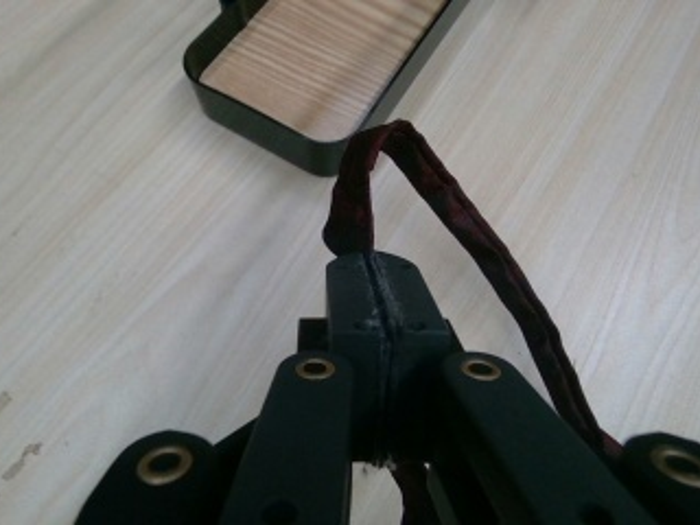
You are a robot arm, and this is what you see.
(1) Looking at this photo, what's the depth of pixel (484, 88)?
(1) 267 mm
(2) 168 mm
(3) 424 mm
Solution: (1)
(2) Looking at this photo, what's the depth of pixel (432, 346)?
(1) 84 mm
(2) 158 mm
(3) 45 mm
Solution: (1)
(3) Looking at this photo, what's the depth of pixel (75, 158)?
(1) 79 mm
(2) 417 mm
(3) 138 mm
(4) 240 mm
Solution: (4)
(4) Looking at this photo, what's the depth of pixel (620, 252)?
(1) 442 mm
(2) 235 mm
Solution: (2)
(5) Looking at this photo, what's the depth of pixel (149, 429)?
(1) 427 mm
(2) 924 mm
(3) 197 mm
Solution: (3)
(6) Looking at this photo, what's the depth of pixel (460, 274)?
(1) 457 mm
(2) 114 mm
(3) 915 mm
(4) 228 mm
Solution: (4)
